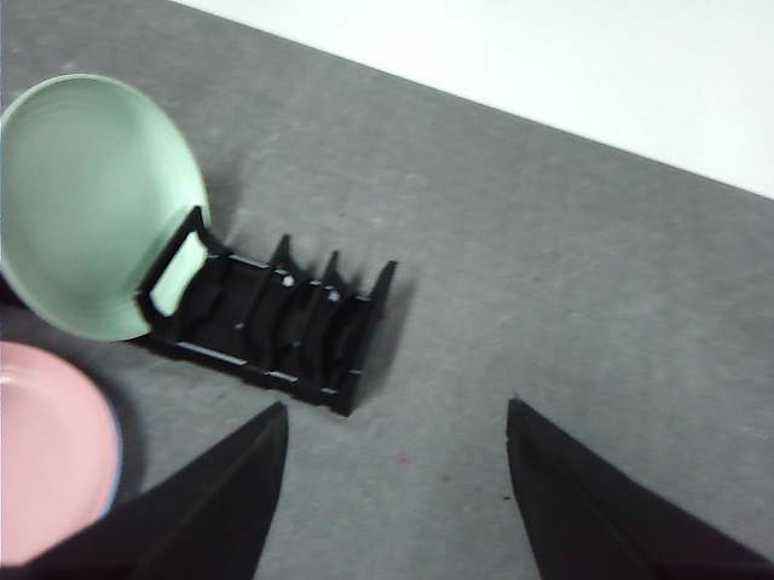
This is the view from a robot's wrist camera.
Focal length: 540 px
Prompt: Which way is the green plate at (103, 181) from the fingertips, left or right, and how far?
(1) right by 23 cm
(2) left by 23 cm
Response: 2

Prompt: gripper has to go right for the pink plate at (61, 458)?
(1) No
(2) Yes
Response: 1

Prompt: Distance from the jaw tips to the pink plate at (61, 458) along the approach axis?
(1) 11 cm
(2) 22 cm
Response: 2

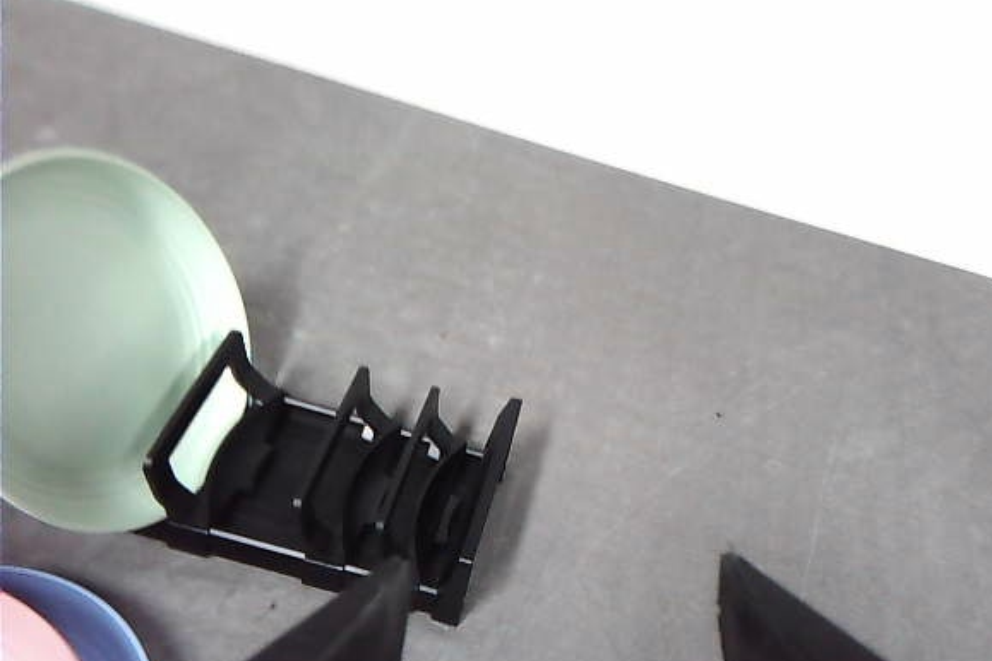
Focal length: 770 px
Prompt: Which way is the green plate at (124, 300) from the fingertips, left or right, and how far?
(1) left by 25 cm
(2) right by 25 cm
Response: 1

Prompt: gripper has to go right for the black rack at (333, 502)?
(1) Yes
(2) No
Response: 2

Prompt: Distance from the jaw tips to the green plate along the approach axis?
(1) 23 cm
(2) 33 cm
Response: 2

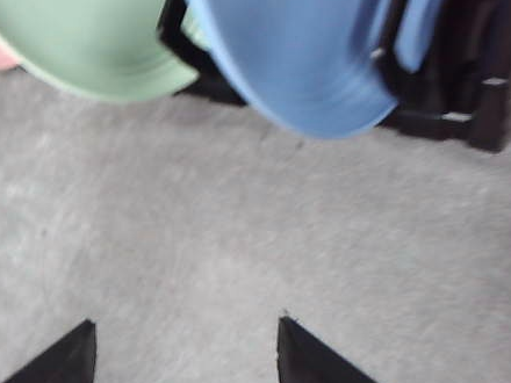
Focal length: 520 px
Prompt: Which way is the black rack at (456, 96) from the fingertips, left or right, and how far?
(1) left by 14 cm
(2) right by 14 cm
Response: 2

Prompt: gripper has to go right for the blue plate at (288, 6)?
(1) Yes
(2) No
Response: 1

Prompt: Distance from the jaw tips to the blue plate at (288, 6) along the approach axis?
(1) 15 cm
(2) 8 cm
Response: 1

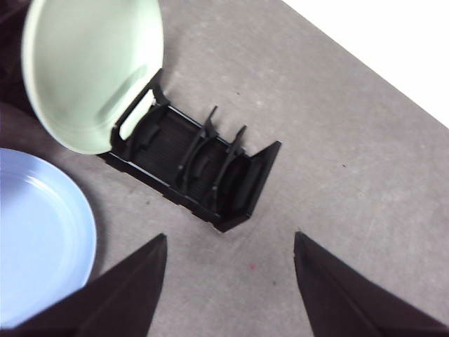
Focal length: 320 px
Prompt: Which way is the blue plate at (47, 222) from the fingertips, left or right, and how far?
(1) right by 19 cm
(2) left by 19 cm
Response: 2

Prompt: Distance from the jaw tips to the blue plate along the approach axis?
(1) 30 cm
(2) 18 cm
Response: 2

